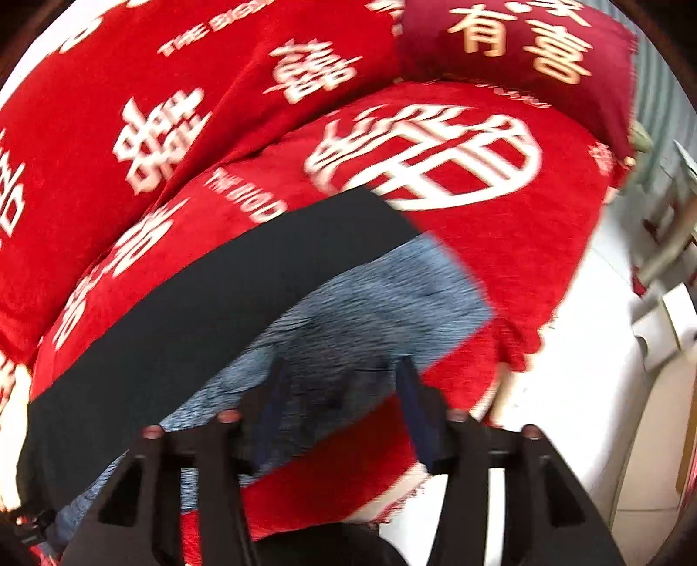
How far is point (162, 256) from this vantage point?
266 millimetres

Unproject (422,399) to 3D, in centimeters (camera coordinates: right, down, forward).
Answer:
(2.8, 3.6, 8.7)

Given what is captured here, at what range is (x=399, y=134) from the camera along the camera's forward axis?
29.5 cm

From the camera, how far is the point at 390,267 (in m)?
0.170

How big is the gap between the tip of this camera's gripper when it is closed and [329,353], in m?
0.023

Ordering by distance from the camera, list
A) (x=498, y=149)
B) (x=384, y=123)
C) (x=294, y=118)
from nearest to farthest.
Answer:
(x=498, y=149) < (x=384, y=123) < (x=294, y=118)

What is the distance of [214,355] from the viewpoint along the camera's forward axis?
15.2 centimetres

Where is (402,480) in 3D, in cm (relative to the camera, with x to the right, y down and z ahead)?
(4.4, 13.4, 15.9)

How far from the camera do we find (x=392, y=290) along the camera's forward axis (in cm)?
16.4

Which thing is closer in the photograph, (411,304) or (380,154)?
(411,304)

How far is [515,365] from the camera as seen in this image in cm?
17.3

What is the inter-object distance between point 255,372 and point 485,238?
0.207 metres

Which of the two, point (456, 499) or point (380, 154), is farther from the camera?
point (380, 154)

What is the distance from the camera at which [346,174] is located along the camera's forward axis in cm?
29.0

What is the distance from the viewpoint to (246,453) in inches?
2.50

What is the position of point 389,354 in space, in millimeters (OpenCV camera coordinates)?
(28, 34, 154)

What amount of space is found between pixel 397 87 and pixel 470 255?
1.671 feet

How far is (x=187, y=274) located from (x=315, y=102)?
16.26 inches

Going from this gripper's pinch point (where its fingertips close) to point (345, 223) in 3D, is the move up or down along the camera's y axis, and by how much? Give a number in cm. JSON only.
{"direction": "up", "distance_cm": 9.0}

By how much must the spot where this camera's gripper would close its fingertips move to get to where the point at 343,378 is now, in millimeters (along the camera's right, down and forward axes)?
(0, 10, 19)

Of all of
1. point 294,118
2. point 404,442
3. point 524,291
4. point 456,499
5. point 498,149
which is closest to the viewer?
point 456,499

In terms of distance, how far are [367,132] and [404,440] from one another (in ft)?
1.204

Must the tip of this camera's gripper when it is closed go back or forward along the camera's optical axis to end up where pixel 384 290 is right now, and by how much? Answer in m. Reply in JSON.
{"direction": "forward", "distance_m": 0.034}

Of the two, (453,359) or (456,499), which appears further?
(453,359)

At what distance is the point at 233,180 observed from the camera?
1.164ft

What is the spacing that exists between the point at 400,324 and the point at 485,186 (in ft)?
0.585

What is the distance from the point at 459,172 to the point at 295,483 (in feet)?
1.001
